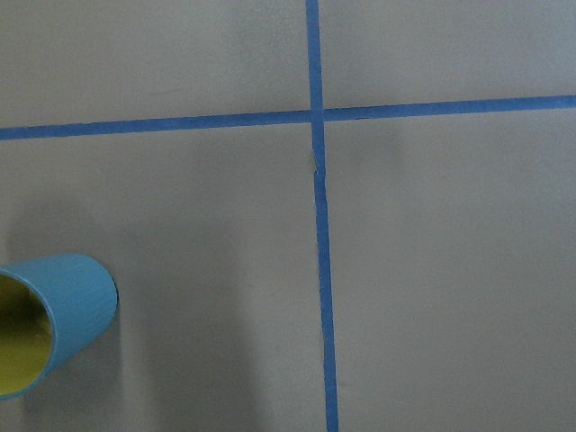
The point at <211, 241> sits 34.7cm from the camera.
The distance between the lens and the point at <166, 112> is 34.4cm.
Measured from the camera, the point at <121, 152> is 34.6cm away.
The point at <229, 409> sits 35.0cm from the camera.
The estimated depth of the point at <549, 363> from the camera is 34.4cm.
